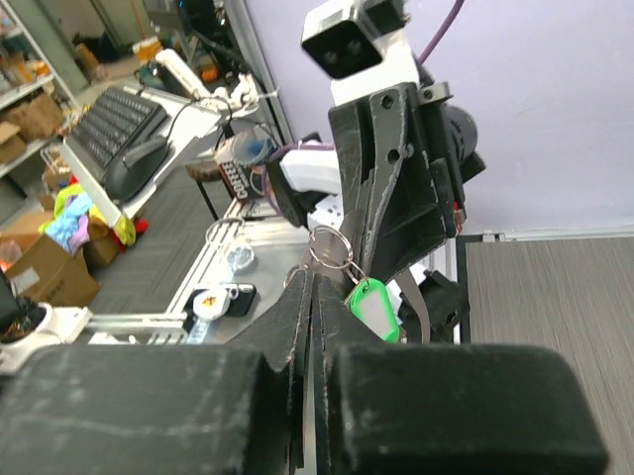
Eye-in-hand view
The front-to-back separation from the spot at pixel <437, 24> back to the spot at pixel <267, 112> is 6.2 inches.
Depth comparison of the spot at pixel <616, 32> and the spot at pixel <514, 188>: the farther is the spot at pixel <514, 188>.
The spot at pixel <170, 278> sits 85.8 inches from the camera.
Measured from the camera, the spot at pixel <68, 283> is 83.8 inches away.
